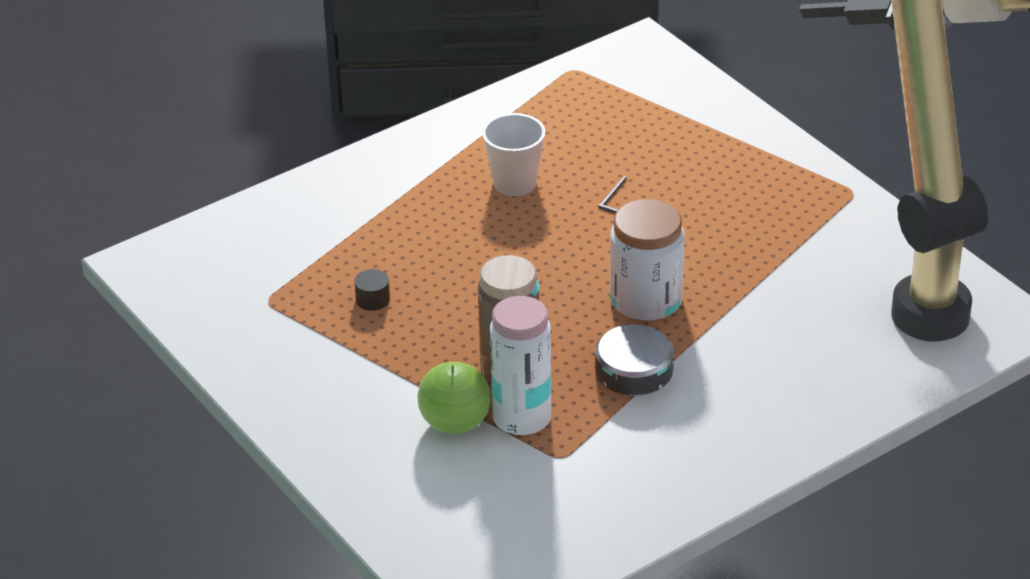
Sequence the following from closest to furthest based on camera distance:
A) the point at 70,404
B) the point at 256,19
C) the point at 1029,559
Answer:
the point at 1029,559 → the point at 70,404 → the point at 256,19

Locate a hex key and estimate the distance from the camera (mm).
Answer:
[610,195], 2969 mm

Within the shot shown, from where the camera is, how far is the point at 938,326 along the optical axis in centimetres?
275.1

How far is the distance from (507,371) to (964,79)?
181.1 centimetres

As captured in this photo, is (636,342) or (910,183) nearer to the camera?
(636,342)

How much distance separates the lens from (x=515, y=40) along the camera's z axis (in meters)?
4.029

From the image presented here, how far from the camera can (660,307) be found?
9.135 ft

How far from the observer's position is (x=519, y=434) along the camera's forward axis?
265.5cm

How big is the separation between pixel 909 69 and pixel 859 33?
1693mm

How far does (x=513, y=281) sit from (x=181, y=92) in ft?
5.517

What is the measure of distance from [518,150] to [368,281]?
0.819 ft

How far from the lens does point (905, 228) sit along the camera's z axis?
2.713 m

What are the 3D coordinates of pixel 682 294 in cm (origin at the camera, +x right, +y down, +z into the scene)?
(18.9, 0.6, 283.5)

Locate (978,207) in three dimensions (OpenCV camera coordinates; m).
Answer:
(0.494, -0.088, 2.683)

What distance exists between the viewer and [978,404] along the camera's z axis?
140.95 inches

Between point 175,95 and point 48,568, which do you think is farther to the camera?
point 175,95

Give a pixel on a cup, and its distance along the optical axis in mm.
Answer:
(514, 152), 2924 mm

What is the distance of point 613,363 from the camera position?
269.6 cm

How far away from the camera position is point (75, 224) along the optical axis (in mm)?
3929
